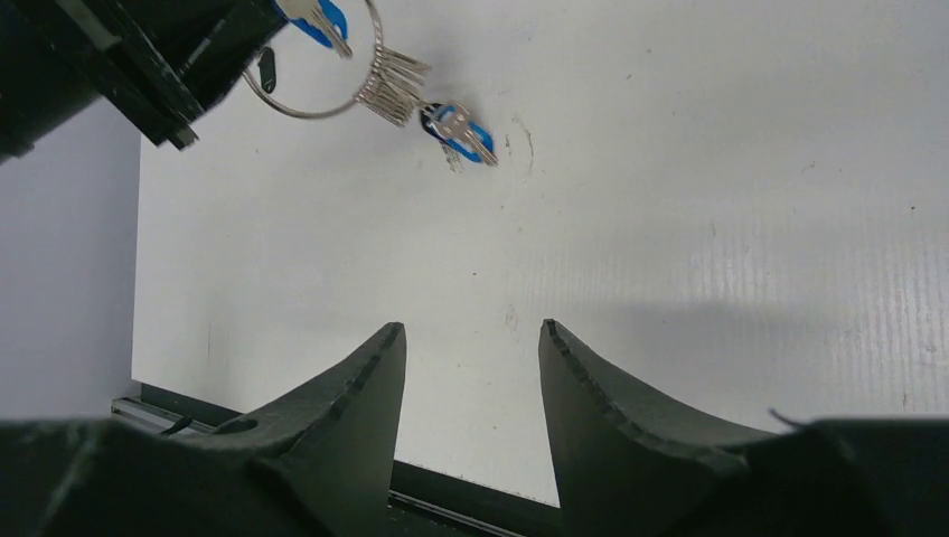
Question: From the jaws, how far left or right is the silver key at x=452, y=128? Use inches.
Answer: 0.5 inches left

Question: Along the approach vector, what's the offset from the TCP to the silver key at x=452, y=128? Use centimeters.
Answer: 19.5 centimeters

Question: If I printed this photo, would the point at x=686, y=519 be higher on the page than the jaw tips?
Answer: no

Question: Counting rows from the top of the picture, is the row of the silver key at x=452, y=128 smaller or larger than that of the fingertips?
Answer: smaller

